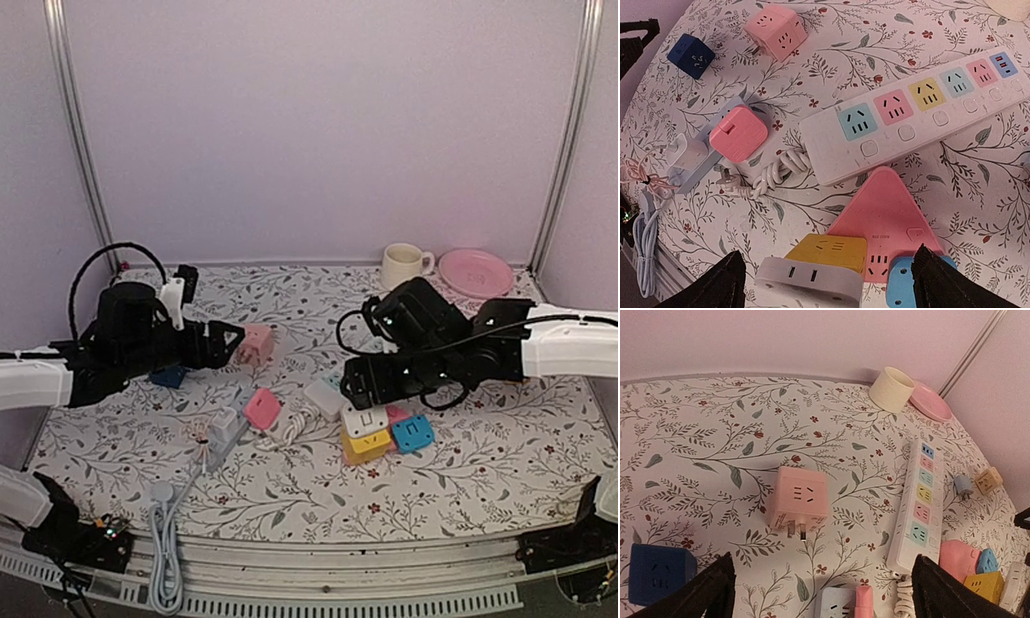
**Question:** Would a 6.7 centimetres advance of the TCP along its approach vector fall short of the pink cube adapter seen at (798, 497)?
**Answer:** yes

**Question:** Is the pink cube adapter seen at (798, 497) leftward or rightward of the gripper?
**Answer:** left

